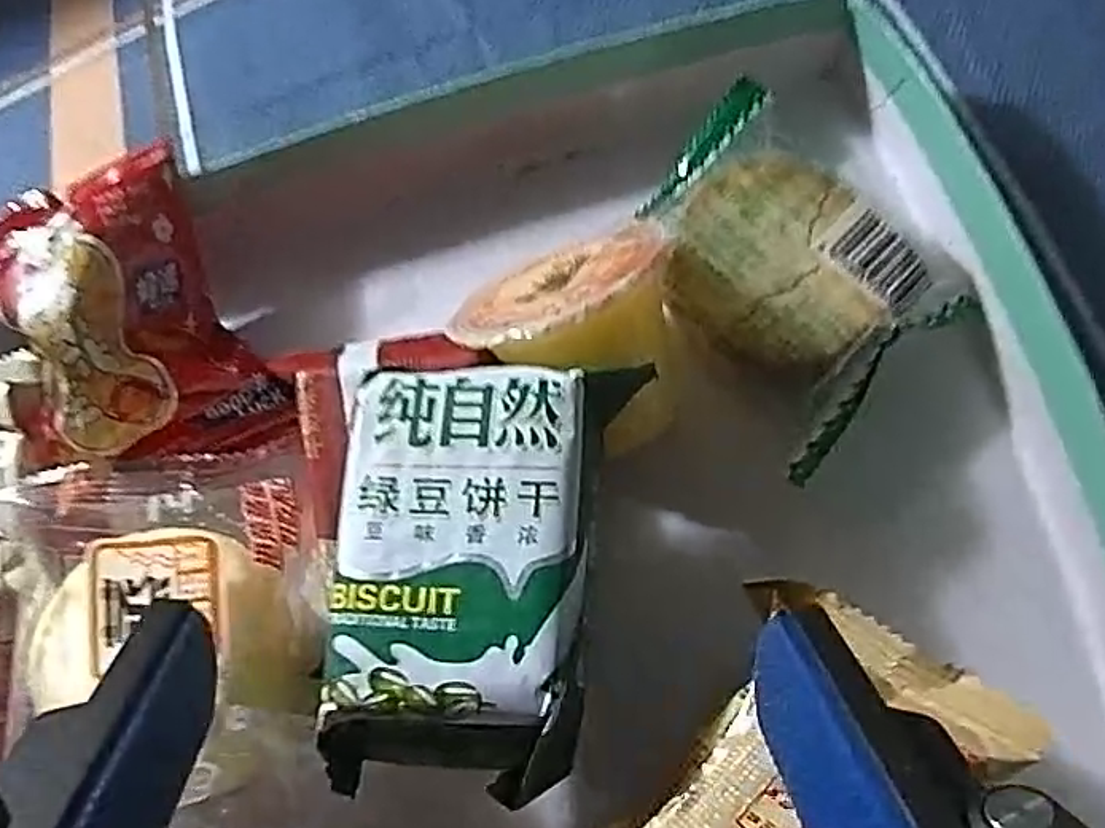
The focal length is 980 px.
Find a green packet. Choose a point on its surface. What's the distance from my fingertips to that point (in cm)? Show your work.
Where the fingertips would meet: pixel (484, 622), depth: about 12.9 cm
Green packet: pixel (462, 529), depth: about 15.9 cm
Forward = object depth - fingertip depth = 15.9 - 12.9 = 3.0 cm
Right of the fingertips: about -0.3 cm
Down from the fingertips: about -0.8 cm
Straight-line distance = sqrt(forward^2 + right^2 + down^2) = sqrt(3.0^2 + (-0.3)^2 + (-0.8)^2) = 3.1 cm
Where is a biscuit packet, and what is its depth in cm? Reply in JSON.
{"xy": [790, 271], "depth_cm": 19.8}
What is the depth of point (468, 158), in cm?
24.1
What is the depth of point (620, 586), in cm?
20.0
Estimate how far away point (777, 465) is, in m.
0.204
